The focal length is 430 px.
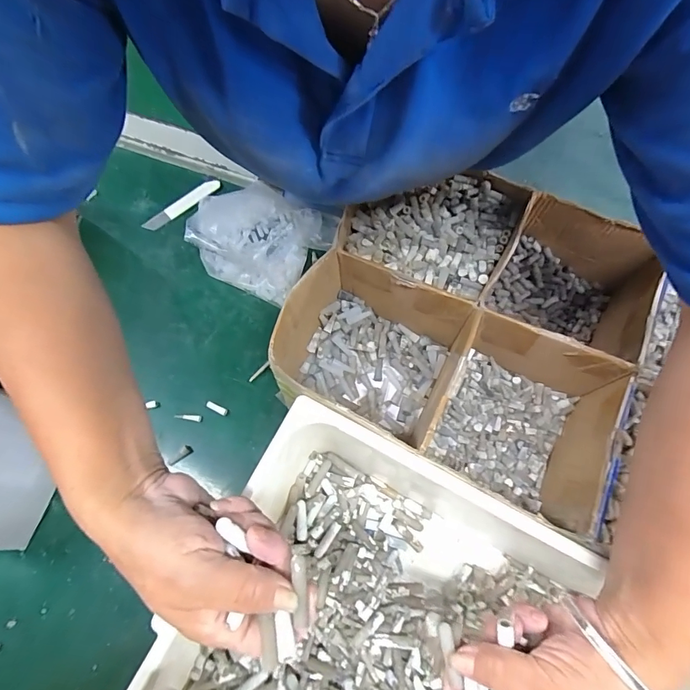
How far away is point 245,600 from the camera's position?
20.7cm

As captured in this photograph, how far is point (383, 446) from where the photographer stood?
0.313 meters

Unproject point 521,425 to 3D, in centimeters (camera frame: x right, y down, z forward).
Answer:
(16.6, 7.5, 39.9)

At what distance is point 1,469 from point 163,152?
0.407 m

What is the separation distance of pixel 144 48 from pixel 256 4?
8.0cm

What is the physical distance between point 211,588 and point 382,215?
322mm

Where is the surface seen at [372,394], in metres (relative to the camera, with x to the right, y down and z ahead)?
(0.027, 0.048, 0.414)

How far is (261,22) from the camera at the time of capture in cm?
18.8

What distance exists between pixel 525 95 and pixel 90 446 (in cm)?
29.2

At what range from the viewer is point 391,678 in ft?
1.125

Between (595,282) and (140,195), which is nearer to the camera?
(595,282)

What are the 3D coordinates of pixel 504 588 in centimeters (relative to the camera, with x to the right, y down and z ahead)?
(14.0, 21.3, 37.2)

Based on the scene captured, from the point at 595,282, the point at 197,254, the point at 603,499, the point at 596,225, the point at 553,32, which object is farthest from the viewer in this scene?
the point at 197,254

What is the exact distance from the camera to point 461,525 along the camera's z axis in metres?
0.400

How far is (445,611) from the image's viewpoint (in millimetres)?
368

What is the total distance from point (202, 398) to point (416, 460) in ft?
0.815

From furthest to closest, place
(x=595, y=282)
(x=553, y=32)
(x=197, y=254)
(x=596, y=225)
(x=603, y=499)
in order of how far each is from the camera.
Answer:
(x=197, y=254) > (x=595, y=282) > (x=596, y=225) > (x=603, y=499) > (x=553, y=32)

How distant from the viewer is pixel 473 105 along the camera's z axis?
0.751ft

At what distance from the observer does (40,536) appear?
16.08 inches

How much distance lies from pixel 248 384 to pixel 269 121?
0.899ft

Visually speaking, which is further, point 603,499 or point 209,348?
point 209,348

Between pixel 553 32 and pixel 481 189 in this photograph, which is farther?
pixel 481 189

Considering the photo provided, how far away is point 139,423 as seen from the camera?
25.6 cm
